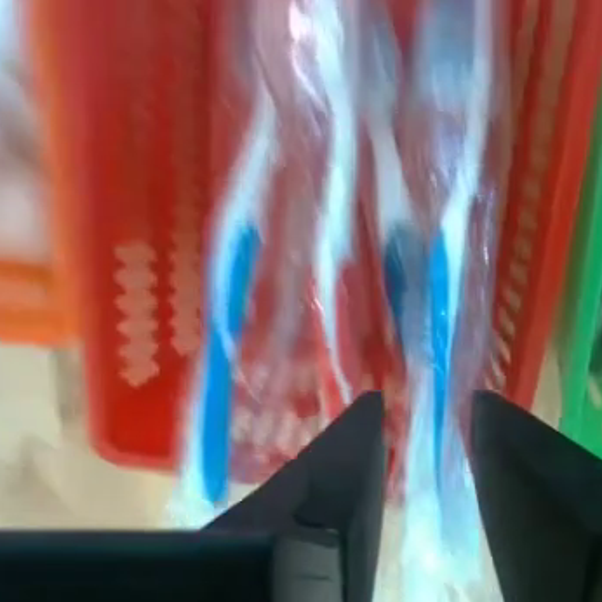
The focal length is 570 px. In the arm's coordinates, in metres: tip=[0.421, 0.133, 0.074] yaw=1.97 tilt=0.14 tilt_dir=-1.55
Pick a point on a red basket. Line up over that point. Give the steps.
Red basket: pixel (131, 331)
Spot straight below the gripper: (441, 370)
Gap right in the image ~ -0.083 m
Gap up in the image ~ 0.004 m
Image right, in the arm's axes = (cos(yaw), sin(yaw)) = (cos(1.97), sin(1.97)) = (-0.389, 0.921)
Image up, in the arm's axes = (-sin(yaw), cos(yaw)) = (-0.921, -0.389)
Move = gap right * image right + gap up * image up = -0.083 * (-0.389, 0.921) + 0.004 * (-0.921, -0.389) = (0.029, -0.078) m
Goal = tip + move = (0.421, 0.133) + (0.029, -0.078) = (0.450, 0.055) m
Distance to move = sqrt(0.029**2 + (-0.078)**2) = 0.083 m
Lined up before the move (within 0.02 m)? 0.083 >= 0.02, so no
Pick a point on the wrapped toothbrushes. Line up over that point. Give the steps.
Wrapped toothbrushes: pixel (408, 261)
Spot straight below the gripper: (441, 370)
Gap right in the image ~ -0.009 m
Gap up in the image ~ 0.023 m
Image right, in the arm's axes = (cos(yaw), sin(yaw)) = (cos(1.97), sin(1.97)) = (-0.389, 0.921)
Image up, in the arm's axes = (-sin(yaw), cos(yaw)) = (-0.921, -0.389)
Move = gap right * image right + gap up * image up = -0.009 * (-0.389, 0.921) + 0.023 * (-0.921, -0.389) = (-0.018, -0.017) m
Goal = tip + move = (0.421, 0.133) + (-0.018, -0.017) = (0.403, 0.116) m
Distance to move = sqrt((-0.018)**2 + (-0.017)**2) = 0.025 m
Lined up before the move (within 0.02 m)? 0.025 >= 0.02, so no
